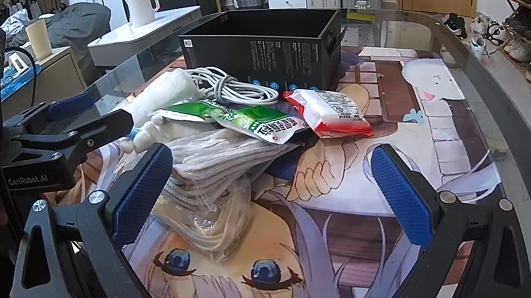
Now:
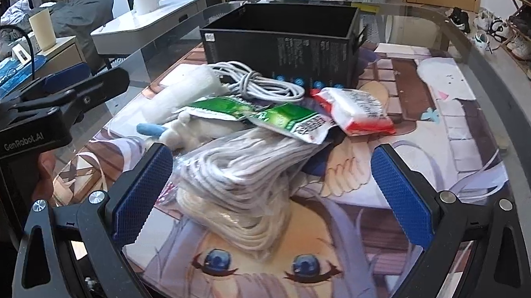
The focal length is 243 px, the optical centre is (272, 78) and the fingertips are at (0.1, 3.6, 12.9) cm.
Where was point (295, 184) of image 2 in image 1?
[261, 187]
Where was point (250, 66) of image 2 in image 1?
[226, 71]
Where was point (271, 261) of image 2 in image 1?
[228, 264]
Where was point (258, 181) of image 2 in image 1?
[208, 178]
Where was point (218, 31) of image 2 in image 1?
[195, 37]
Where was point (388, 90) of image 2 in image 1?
[369, 93]
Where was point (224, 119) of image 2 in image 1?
[193, 121]
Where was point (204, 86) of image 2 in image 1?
[179, 90]
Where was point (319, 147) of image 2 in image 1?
[285, 149]
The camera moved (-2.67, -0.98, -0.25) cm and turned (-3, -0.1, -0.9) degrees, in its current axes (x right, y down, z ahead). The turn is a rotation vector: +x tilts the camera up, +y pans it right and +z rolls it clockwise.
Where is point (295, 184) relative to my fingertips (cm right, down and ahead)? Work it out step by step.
Match in image 1: (261, 187)
Lens distortion: too large to triangulate
Estimated depth ≈ 17.4 cm
Right of the camera ≈ 1.8 cm
Down from the camera ≈ 8.2 cm
From the fingertips = (right, down, depth) - fingertips = (1.8, 8.2, 17.4) - (0.1, 3.6, 12.9) = (1.7, 4.6, 4.5) cm
Between the fingers? no
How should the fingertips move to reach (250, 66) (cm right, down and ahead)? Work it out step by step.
Match in image 1: (226, 71)
Lens distortion: small
With the camera's turn undone = (226, 71) rotated by (3, 0.1, 0.9) degrees = (227, 58)
Parallax in x = 227 - 250 = -23 px
Pixels from centre = 227 - 272 = -45 px
Depth = (focal length · move right - pixels from centre · move ahead) / parallax = (243 · (-2.67) - (-45) · (-0.25)) / (-23) = (-648.81 - 11.25) / (-23) = -660.06 / (-23) = 28.7 cm
Right of the camera = (x - centre x) · depth / focal length = (250 - 272) · 28.7 / 243 = -2.6 cm
Down from the camera = (y - centre y) · depth / focal length = (66 - 78) · 28.7 / 243 = -1.4 cm
From the fingertips = (right, down, depth) - fingertips = (-2.6, -1.4, 28.7) - (0.1, 3.6, 12.9) = (-2.7, -5.0, 15.8) cm
Between the fingers? no
